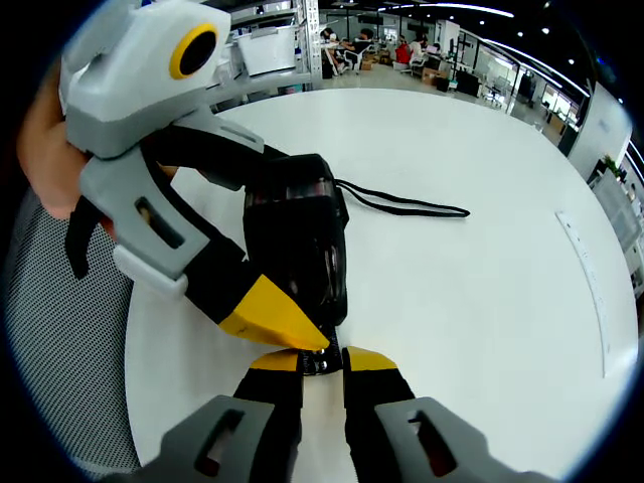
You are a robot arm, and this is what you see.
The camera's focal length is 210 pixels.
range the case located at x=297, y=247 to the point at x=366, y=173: 16 centimetres
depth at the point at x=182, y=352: 12 centimetres
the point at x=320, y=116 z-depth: 30 centimetres
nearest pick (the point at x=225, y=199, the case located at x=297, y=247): The case located at x=297, y=247
